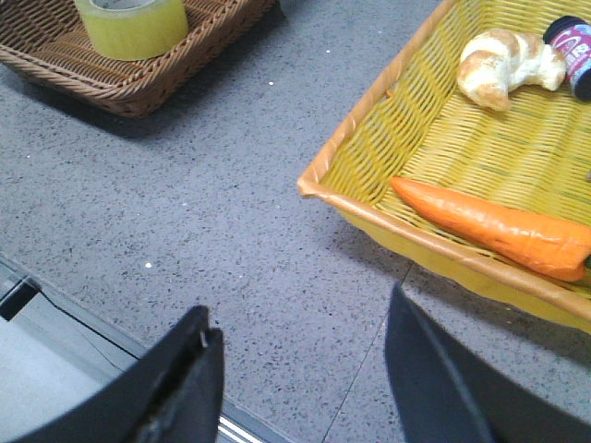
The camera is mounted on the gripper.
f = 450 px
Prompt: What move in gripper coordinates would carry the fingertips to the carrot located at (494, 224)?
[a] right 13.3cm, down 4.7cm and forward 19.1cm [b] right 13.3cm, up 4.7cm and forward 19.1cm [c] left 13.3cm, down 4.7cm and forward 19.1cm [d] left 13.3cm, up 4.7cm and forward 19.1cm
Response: a

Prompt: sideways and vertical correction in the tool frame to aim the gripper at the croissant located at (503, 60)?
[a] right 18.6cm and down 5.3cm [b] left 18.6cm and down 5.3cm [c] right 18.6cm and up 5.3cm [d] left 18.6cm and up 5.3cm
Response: c

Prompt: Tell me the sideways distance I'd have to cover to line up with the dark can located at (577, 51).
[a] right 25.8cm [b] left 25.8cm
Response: a

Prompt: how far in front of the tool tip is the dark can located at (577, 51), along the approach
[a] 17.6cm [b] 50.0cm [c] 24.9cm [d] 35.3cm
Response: d

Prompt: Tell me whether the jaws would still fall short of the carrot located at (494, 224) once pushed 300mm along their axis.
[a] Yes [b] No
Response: b

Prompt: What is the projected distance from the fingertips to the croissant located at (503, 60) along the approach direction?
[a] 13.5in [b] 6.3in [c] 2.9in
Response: a

